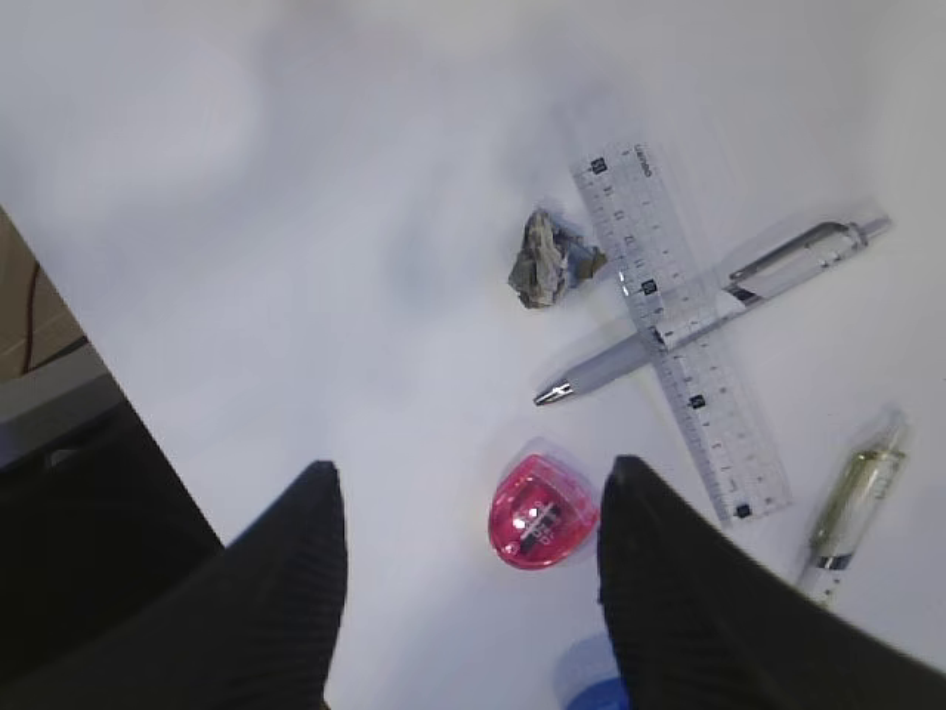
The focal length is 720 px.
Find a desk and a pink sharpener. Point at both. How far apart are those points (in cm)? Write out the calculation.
Desk: at (296, 178), depth ≈ 30.6 cm
Pink sharpener: at (544, 511), depth ≈ 28.5 cm
Gap in the image plane ≈ 16.9 cm
Depth gap = 30.6 - 28.5 = 2.1 cm
Straight-line distance = √(gap in the image plane² + depth gap²) = √(16.9² + 2.1²) = 17.0 cm
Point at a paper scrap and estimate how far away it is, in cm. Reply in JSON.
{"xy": [550, 258], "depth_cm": 27.9}
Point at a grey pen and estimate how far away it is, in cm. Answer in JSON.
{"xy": [711, 309], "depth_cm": 28.2}
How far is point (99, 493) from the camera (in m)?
0.58
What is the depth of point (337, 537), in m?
0.11
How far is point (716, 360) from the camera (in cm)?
28.5
